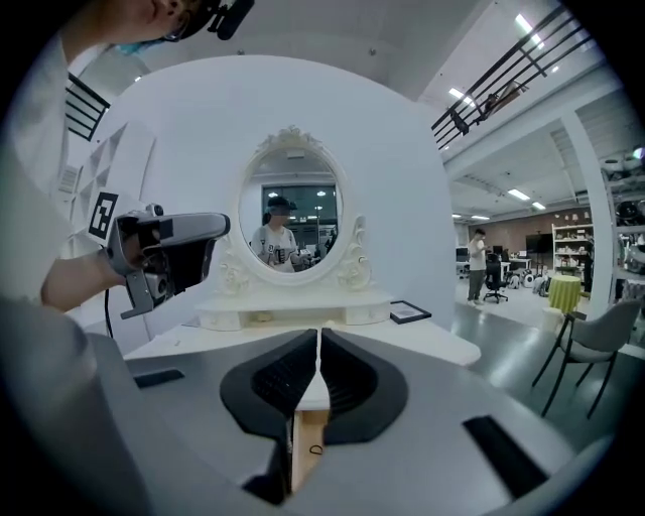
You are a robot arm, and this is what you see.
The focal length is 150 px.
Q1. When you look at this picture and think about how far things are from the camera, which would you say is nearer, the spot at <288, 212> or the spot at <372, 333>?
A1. spot at <372, 333>

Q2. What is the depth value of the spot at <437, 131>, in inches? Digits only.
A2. 85.0

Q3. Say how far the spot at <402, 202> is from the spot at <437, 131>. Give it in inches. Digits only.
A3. 132.7

